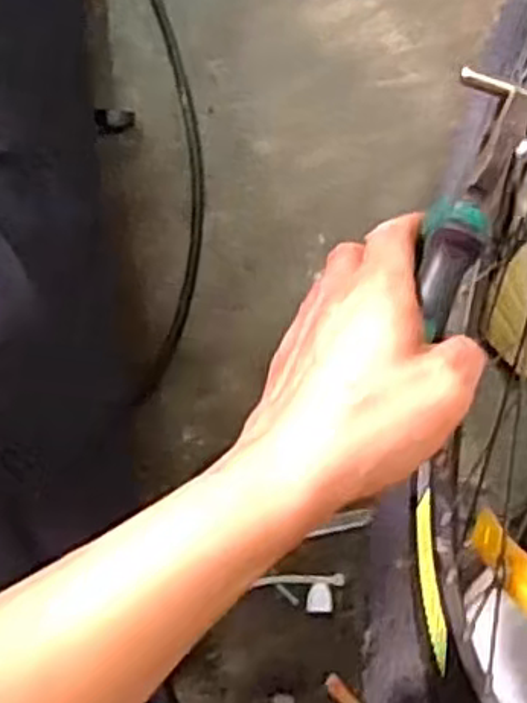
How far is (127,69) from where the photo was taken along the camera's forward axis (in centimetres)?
73.1

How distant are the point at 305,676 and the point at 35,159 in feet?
1.534

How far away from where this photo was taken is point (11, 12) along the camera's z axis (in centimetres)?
58.7

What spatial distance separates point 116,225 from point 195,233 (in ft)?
0.213

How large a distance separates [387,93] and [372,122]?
0.093 feet

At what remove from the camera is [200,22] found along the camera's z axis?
0.724 metres

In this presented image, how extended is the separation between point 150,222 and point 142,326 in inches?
3.34

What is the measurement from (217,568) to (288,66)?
50.1cm

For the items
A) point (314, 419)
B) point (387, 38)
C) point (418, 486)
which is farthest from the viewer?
point (387, 38)

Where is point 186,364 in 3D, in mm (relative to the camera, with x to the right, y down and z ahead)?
(-60, 8, 734)

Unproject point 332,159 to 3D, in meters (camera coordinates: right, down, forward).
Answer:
(0.057, -0.161, 0.725)

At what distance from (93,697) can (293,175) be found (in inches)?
19.00

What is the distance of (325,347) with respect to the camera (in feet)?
1.202

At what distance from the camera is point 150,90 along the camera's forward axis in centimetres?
73.1

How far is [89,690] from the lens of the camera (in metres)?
0.326

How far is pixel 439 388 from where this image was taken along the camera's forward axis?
35.2 centimetres

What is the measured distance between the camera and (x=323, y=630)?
0.765m

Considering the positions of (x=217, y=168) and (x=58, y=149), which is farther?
(x=217, y=168)

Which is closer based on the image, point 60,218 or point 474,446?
point 60,218

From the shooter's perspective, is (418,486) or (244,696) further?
(244,696)

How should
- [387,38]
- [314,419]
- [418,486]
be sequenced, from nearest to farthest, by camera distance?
[314,419] → [418,486] → [387,38]

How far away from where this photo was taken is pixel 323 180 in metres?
0.726

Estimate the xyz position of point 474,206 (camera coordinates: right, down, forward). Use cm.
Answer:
(9.4, -6.5, 38.3)
